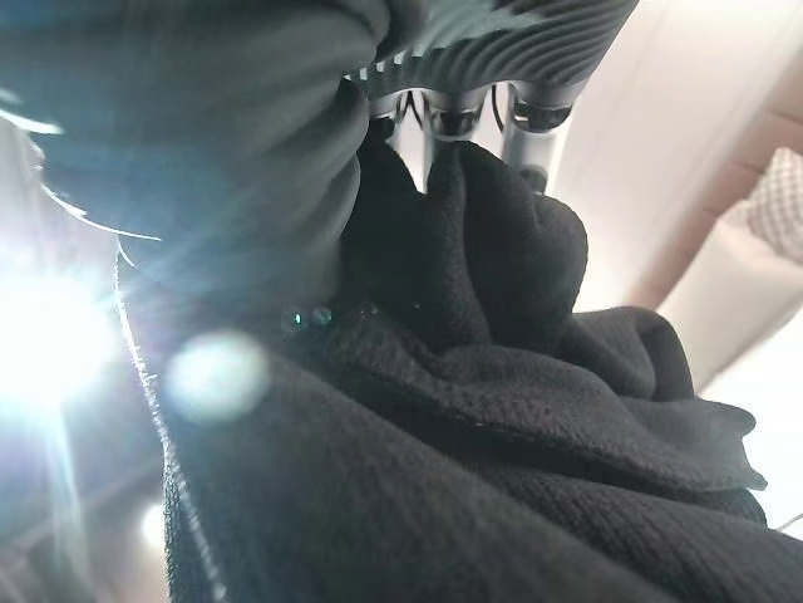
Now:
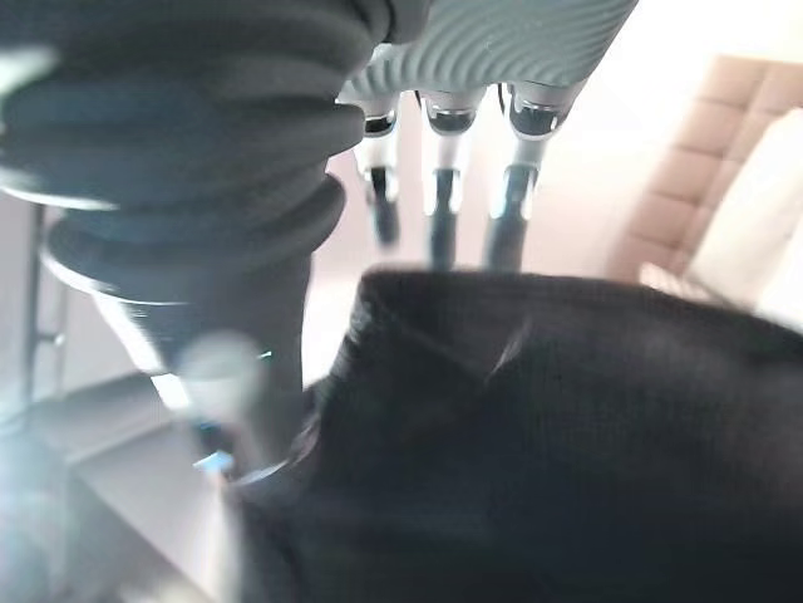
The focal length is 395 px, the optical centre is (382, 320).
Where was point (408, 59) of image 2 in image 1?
moved
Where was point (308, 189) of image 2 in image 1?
on the gripper
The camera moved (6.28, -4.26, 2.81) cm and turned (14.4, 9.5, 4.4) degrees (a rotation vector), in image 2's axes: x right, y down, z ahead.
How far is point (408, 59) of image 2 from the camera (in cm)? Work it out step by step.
In image 1: it moved, so can't triangulate
Depth by eye ≈ 7.3 cm
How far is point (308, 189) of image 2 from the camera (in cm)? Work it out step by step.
In image 1: it moves with the camera, so can't triangulate
Depth by eye ≈ 5.2 cm
